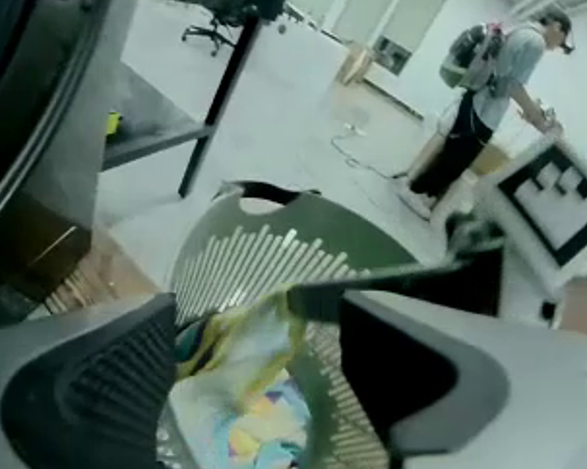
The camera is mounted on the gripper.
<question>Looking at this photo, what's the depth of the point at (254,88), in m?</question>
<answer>About 2.147 meters.</answer>
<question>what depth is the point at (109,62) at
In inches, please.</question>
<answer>About 8.2 inches.</answer>
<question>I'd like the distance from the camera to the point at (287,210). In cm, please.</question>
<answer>About 36.7 centimeters.</answer>
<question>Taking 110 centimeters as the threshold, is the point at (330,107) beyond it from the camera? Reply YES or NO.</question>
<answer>YES.</answer>
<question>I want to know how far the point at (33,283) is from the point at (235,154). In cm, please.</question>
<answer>About 121.5 centimeters.</answer>
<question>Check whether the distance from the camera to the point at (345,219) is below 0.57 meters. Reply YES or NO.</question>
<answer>YES.</answer>
